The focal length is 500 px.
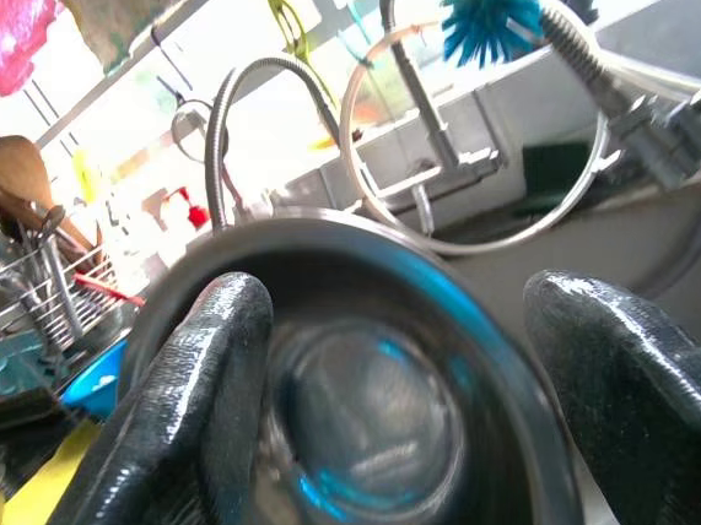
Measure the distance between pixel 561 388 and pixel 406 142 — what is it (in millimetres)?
475

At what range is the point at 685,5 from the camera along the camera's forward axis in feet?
1.27

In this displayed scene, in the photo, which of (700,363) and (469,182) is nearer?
(700,363)

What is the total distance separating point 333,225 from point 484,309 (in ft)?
0.12

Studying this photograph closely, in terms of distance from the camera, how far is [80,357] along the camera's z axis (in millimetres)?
708

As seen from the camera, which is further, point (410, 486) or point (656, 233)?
point (656, 233)

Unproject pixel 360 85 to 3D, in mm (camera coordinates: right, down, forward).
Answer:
(10, -178, 487)

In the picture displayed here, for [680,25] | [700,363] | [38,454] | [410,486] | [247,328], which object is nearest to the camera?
[700,363]

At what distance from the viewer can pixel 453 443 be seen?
11.9cm

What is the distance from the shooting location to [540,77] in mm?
449

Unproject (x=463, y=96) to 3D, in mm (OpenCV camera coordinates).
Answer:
(107, -158, 464)

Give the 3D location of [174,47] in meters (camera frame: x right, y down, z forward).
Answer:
(-0.221, -0.271, 0.607)

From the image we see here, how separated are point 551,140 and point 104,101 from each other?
1.950 feet

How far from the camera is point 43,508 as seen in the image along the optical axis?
0.47 meters

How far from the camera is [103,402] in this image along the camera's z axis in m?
0.54

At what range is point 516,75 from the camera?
454 mm

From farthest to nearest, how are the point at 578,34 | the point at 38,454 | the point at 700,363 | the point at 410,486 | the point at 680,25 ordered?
the point at 38,454, the point at 680,25, the point at 578,34, the point at 410,486, the point at 700,363

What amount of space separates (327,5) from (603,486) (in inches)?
21.04

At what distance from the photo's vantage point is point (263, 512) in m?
0.13

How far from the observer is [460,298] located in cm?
9.7

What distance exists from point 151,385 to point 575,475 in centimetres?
7.2

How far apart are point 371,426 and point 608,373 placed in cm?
7.4

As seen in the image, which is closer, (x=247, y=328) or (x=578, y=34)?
(x=247, y=328)
